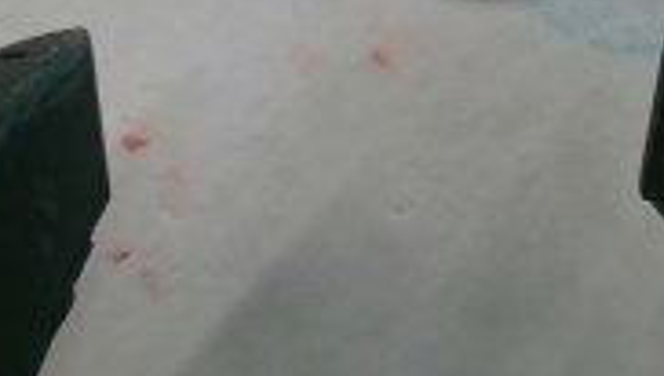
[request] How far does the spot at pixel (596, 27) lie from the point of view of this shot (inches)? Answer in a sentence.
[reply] In camera coordinates, the spot at pixel (596, 27) has a depth of 5.5 in.
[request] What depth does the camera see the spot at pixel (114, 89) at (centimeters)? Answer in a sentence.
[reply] The spot at pixel (114, 89) appears at a camera distance of 14.2 cm.
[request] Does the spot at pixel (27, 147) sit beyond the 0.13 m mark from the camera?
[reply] no
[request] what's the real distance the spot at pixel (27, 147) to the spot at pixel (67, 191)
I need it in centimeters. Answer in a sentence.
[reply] The distance of the spot at pixel (27, 147) from the spot at pixel (67, 191) is about 1.1 cm.
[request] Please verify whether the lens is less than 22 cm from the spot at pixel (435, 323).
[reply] yes
